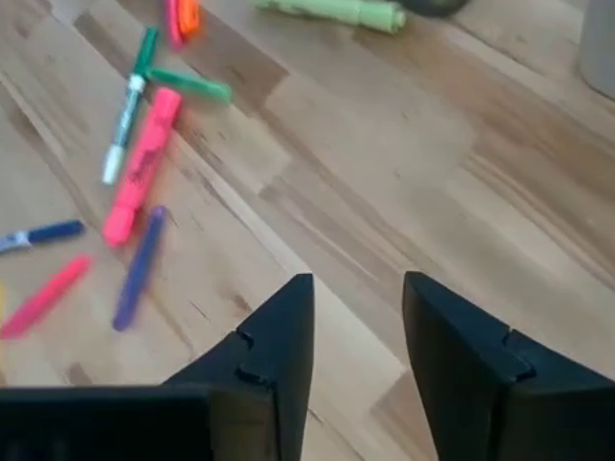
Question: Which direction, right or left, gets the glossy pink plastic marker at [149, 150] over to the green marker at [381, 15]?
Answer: right

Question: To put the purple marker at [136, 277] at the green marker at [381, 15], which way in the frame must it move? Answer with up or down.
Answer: up

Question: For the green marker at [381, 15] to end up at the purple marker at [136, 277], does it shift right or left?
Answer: left

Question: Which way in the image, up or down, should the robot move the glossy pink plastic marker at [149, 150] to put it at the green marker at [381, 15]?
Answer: up

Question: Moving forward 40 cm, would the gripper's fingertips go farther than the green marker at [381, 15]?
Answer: yes

